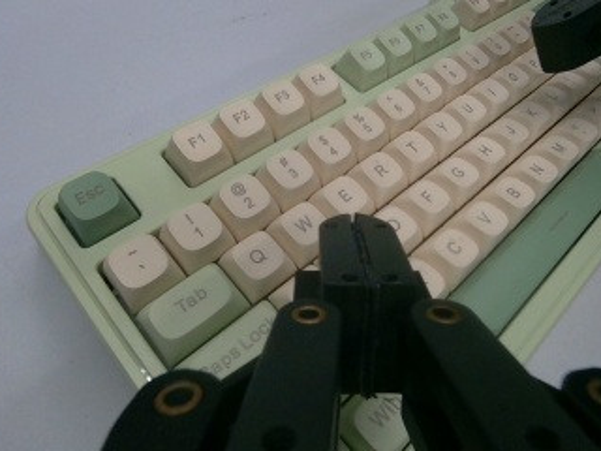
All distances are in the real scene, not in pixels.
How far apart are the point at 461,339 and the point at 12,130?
0.688ft

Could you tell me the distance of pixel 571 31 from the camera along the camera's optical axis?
149 millimetres

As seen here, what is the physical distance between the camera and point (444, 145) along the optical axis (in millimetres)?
161

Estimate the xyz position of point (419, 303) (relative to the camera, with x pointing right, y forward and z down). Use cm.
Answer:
(2.1, 7.1, 1.4)

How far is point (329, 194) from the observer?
14.1 cm

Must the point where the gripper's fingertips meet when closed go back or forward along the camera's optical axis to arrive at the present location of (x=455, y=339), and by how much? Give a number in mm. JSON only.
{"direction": "back", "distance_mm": 52}

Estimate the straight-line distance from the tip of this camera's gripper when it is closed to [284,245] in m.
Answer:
0.024

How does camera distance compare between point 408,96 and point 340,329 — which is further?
point 408,96

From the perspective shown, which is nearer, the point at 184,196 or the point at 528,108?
the point at 184,196

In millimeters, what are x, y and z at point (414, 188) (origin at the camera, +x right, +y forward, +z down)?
(41, 147, -13)

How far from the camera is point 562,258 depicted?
144 mm

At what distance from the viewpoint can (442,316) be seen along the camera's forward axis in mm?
68

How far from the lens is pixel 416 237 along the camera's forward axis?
0.448 ft

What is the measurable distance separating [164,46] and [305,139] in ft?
0.436

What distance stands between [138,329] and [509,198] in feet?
0.436

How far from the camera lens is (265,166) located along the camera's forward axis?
0.460 ft

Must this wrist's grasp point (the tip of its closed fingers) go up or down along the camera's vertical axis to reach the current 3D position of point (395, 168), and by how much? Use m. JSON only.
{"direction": "up", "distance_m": 0.029}

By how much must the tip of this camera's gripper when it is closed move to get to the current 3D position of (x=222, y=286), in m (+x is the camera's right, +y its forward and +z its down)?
(-0.035, 0.005, 0.010)

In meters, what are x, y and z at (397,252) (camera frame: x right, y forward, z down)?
(0.020, 0.085, 0.006)

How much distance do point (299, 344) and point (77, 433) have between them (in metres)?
0.099

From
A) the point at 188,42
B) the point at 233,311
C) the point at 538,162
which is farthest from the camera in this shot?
the point at 188,42

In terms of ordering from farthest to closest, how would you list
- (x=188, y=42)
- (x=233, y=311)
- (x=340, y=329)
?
(x=188, y=42) > (x=233, y=311) > (x=340, y=329)

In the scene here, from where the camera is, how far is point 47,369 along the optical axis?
13.2 cm

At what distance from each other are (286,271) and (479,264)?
67 millimetres

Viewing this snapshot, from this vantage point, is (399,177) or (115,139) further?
(115,139)

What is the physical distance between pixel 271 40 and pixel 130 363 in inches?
7.86

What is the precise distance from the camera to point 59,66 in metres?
0.215
